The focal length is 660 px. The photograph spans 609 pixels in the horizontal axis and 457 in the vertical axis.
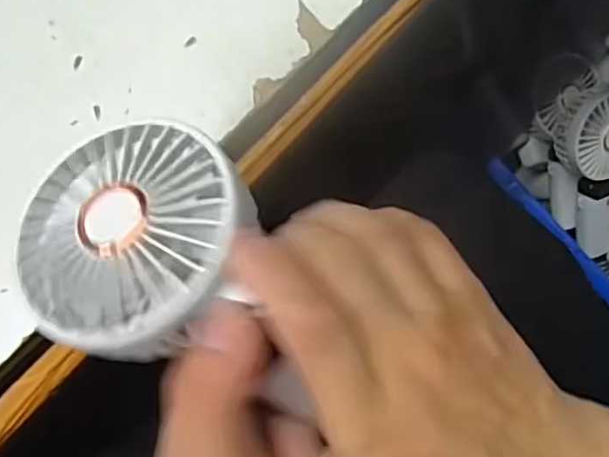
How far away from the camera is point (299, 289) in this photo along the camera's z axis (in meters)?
0.213

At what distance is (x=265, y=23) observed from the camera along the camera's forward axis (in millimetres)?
322

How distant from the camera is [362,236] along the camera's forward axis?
8.98 inches

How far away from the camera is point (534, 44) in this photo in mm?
705

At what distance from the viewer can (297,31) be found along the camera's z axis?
320 millimetres

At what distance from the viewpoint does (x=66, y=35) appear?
0.347 meters

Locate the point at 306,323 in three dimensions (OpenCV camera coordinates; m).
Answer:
(0.001, 0.030, 0.209)

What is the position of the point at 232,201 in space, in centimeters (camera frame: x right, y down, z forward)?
(-2.4, -1.0, 23.6)

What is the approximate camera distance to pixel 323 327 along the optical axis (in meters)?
0.209

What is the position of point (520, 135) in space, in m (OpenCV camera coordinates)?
(0.232, -0.099, 0.685)

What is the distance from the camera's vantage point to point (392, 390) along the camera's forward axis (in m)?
0.207

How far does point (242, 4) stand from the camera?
1.065ft
